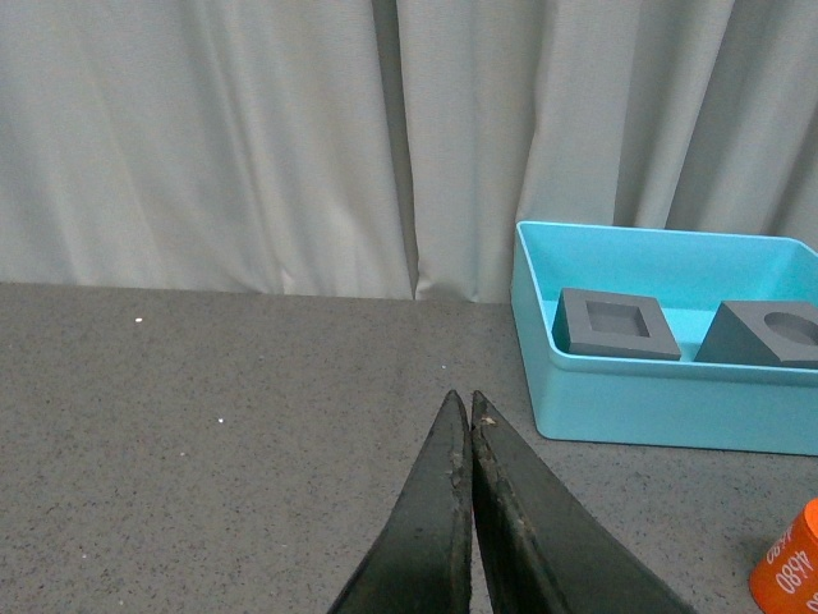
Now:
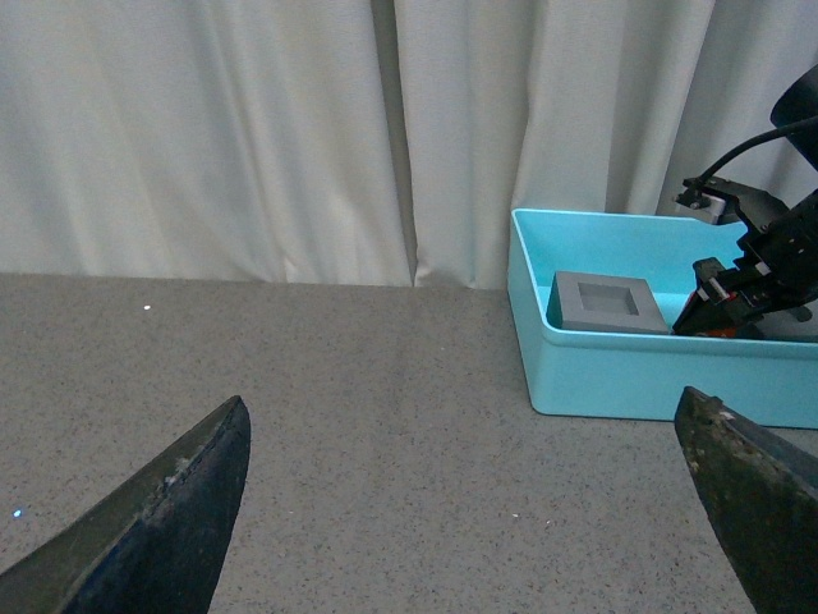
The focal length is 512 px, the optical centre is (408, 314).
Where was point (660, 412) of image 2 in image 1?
[670, 438]
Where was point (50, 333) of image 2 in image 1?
[37, 346]
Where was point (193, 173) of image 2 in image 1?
[187, 181]
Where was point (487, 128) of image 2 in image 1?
[492, 138]
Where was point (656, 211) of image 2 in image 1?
[665, 225]
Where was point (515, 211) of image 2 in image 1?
[520, 224]
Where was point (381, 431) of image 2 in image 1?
[379, 456]
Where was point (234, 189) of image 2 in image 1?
[230, 199]
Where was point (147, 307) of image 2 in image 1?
[139, 320]
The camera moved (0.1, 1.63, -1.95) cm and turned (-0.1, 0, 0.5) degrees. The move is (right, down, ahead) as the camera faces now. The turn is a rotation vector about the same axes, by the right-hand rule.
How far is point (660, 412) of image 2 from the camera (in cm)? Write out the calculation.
In image 1: (670, 438)
Lens distortion: small
With the camera's turn undone = (670, 438) rotated by (0.1, 0, -0.5) degrees = (671, 435)
Disparity in y = 435 - 412 = 23 px
Pixels from centre = 435 - 314 = 121 px
Depth = (focal length * move down - pixels from centre * move ahead) / disparity = (512 * 1.63 - 121 * (-1.95)) / 23 = (834.56 - (-235.95)) / 23 = 1070.51 / 23 = 46.5 cm
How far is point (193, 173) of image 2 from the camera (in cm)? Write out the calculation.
In image 1: (187, 181)
Lens distortion: small
With the camera's turn undone = (187, 181) rotated by (0.1, 0, -0.5) degrees = (186, 182)
Disparity in y = 182 - 173 = 9 px, too small to triangulate
Estimated depth ≈ 57.1 cm
